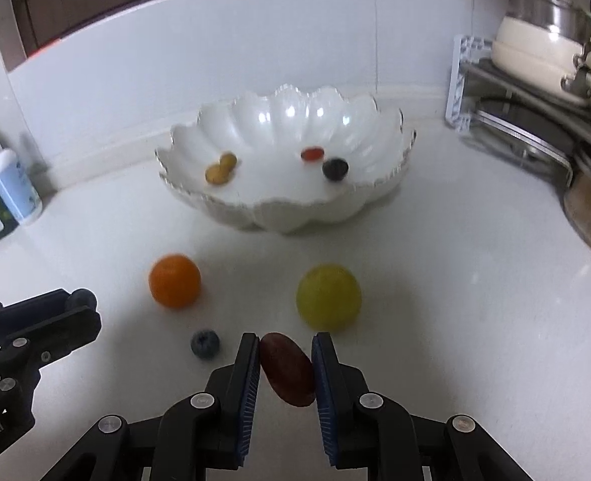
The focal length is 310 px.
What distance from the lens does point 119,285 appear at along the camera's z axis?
27.1cm

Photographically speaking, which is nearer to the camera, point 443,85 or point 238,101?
point 238,101

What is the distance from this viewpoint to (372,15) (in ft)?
1.20

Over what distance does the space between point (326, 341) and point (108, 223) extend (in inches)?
13.75

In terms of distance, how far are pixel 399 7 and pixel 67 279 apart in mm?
585

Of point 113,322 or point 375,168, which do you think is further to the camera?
point 375,168

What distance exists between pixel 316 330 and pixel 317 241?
0.10 m

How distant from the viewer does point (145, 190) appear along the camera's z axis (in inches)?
15.30

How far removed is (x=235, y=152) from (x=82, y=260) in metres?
0.24

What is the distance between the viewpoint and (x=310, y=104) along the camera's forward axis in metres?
0.42

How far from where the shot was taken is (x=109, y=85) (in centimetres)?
36.6

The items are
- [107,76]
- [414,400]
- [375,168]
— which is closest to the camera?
[414,400]

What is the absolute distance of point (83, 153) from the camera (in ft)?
1.39

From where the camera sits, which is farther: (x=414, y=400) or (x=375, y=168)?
(x=375, y=168)

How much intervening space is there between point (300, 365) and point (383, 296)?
14.8 cm

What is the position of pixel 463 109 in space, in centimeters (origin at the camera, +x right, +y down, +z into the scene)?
(27.7, -21.9, 42.6)

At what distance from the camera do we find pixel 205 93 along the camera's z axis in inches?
16.44

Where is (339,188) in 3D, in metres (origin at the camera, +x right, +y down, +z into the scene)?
(0.048, -0.057, 0.332)

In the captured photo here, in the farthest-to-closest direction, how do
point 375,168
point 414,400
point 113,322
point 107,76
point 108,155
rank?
point 108,155 → point 107,76 → point 375,168 → point 113,322 → point 414,400

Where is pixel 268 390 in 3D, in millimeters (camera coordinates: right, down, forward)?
(-18, 102, 195)

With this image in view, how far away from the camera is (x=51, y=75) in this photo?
0.32 meters

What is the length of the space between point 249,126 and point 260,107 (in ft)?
0.11

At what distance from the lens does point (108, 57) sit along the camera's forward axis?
335mm
